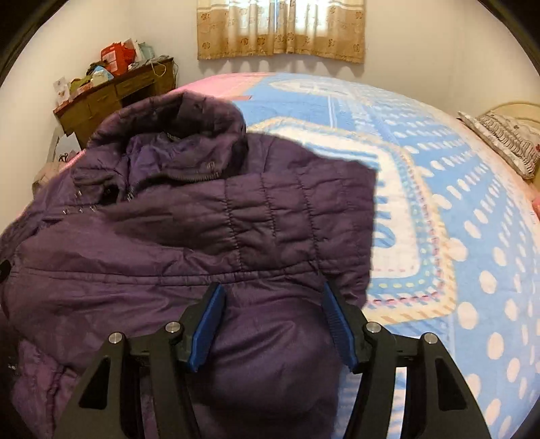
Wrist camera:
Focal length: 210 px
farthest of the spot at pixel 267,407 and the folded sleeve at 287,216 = folded sleeve at 287,216
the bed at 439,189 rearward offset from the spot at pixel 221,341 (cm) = 12.3
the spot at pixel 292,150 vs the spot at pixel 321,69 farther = spot at pixel 321,69
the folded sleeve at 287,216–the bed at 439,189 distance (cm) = 24.9
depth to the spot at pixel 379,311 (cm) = 13.3
